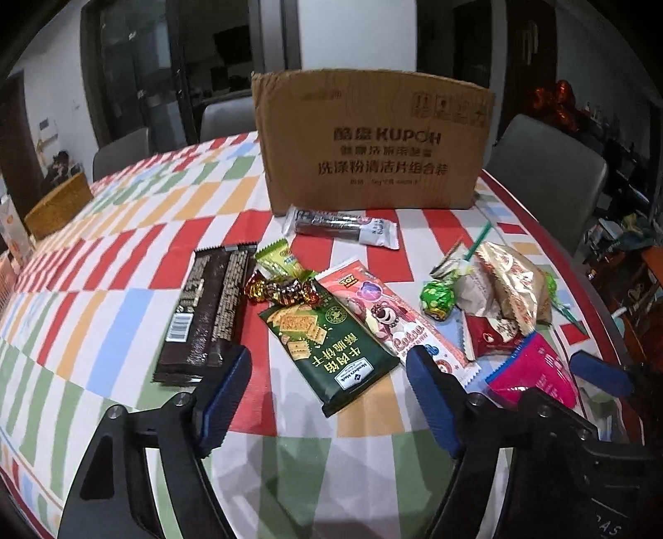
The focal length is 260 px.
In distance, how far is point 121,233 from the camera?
279 mm

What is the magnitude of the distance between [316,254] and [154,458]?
201 mm

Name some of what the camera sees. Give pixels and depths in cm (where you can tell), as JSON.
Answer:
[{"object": "striped tablecloth", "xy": [103, 265]}, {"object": "pink Lotso pack", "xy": [397, 324], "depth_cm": 15.5}, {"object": "green cracker pack", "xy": [327, 348], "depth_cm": 14.3}, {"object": "woven basket", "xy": [57, 205]}, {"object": "cardboard KUPOH box", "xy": [373, 140], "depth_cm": 20.3}, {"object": "dark chocolate bar", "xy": [203, 311], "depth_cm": 15.8}]

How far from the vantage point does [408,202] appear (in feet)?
0.847

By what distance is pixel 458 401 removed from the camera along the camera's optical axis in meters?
0.072

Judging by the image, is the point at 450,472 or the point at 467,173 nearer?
the point at 450,472

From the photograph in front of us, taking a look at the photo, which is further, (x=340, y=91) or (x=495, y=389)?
(x=340, y=91)

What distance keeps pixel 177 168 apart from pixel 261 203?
33.9 cm

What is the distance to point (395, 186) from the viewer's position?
24.1 cm

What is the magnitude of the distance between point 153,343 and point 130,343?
0.027m

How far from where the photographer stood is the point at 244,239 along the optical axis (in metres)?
0.238

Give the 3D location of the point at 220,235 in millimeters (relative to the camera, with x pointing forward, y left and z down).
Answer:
(247, 113, -49)

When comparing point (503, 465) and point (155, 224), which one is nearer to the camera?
point (503, 465)

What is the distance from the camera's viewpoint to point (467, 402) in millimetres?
69

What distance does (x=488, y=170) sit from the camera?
64.4 cm

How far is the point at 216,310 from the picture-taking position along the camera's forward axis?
15.9 centimetres

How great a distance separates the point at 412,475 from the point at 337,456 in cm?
4.2

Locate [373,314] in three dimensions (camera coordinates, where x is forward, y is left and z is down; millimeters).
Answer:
(159, -29, 21)
